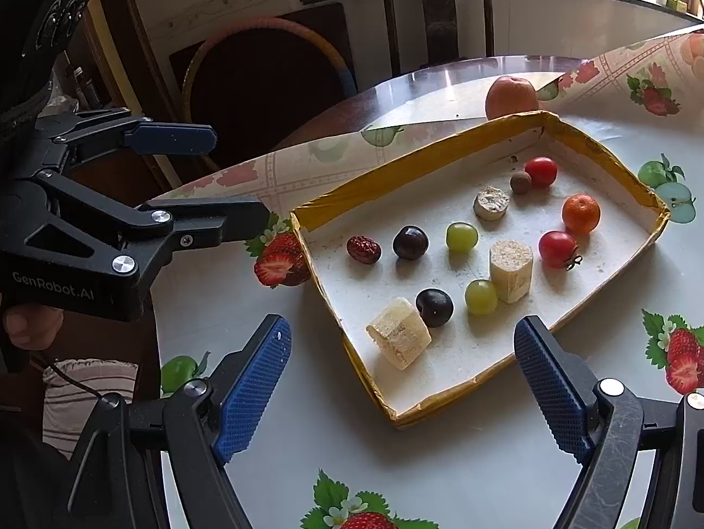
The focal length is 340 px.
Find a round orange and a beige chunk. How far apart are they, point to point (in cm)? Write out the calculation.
Round orange: pixel (581, 213), depth ≈ 26.0 cm
Beige chunk: pixel (399, 331), depth ≈ 19.4 cm
Offset across the image ≈ 17.3 cm
Depth offset = 26.0 - 19.4 = 6.6 cm
Total distance = √(offset across the image² + depth offset²) = √(17.3² + 6.6²) = 18.5 cm
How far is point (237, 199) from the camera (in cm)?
12.3
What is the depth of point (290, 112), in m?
1.293
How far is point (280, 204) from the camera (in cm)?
32.2
